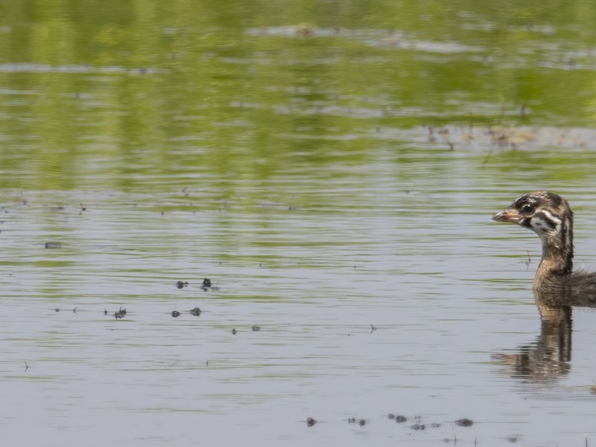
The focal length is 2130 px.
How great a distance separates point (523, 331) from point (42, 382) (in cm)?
423

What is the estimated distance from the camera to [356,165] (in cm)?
2587

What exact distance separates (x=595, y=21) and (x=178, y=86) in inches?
431

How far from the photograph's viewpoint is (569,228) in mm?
19895

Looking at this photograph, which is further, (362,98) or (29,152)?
(362,98)

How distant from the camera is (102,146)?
2763 centimetres

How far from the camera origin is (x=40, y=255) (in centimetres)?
1990

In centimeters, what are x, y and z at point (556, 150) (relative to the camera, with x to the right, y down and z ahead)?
(334, -94, 2750)

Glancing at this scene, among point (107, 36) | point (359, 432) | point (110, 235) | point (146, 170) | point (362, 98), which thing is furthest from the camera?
point (107, 36)

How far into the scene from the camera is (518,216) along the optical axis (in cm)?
2004

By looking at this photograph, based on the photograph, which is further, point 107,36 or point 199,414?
point 107,36

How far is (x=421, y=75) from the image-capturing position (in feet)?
111

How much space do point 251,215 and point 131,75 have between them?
12.4 metres

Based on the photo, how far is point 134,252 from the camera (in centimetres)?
2013

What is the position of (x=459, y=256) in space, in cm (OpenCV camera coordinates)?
(151, 31, 1993)

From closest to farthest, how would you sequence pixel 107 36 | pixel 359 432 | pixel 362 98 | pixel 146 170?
pixel 359 432, pixel 146 170, pixel 362 98, pixel 107 36

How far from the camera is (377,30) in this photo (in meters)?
39.4

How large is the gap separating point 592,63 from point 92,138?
1035cm

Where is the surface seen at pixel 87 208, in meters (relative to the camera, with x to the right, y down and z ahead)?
(-2.23, -0.15, 22.80)

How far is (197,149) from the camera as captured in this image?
90.2ft

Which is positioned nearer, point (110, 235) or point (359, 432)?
point (359, 432)

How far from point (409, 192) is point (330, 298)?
6.23 metres

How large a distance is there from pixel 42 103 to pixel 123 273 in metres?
12.8
